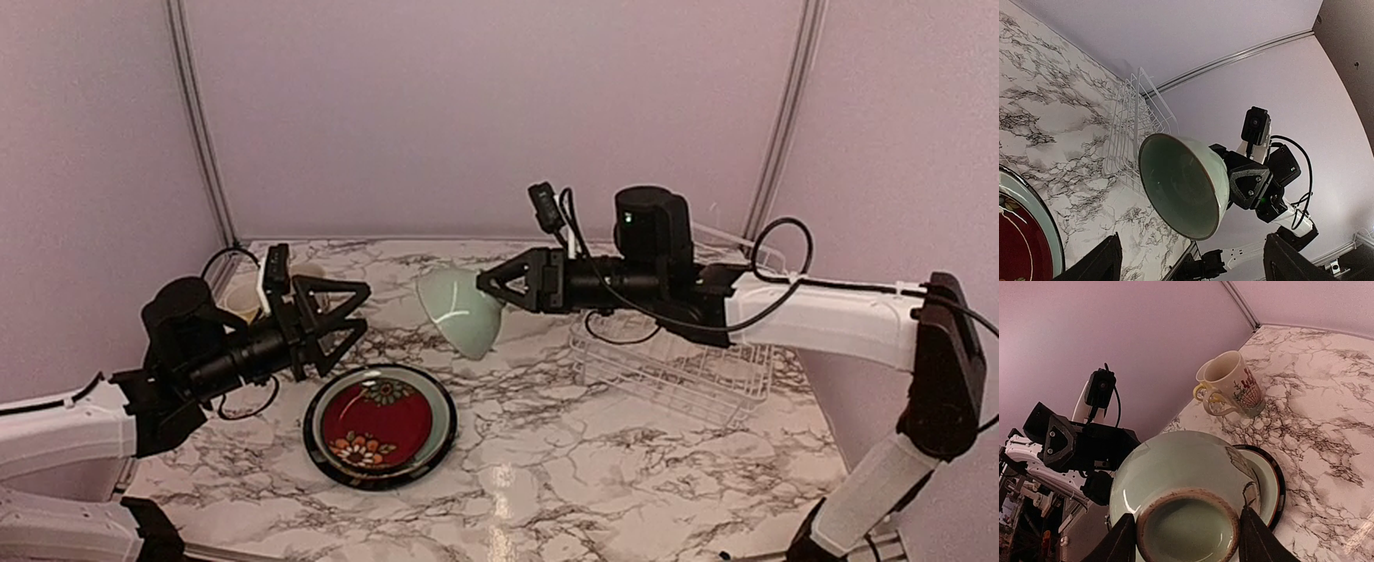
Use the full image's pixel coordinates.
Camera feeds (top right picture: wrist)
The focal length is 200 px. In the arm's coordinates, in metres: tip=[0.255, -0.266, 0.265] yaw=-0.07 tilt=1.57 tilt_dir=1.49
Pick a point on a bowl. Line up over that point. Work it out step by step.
Bowl: at (1181, 184)
Where the gripper would land: (1001, 261)
Offset right in the image ≈ 0.042 m
Offset up in the image ≈ 0.125 m
Image right, in the arm's axes = (cos(yaw), sin(yaw)) = (cos(-0.07), sin(-0.07)) = (0.998, -0.070)
Image up, in the arm's axes = (-sin(yaw), cos(yaw)) = (0.070, 0.998)
Move = offset right * image right + offset up * image up = 0.042 * (0.998, -0.070) + 0.125 * (0.070, 0.998) = (0.051, 0.122) m
Goal = tip + move = (0.255, -0.266) + (0.051, 0.122) = (0.306, -0.144) m
Distance to move = sqrt(0.051^2 + 0.122^2) = 0.132 m
Lined up to begin with (within 0.02 m)? 0.132 >= 0.02, so no
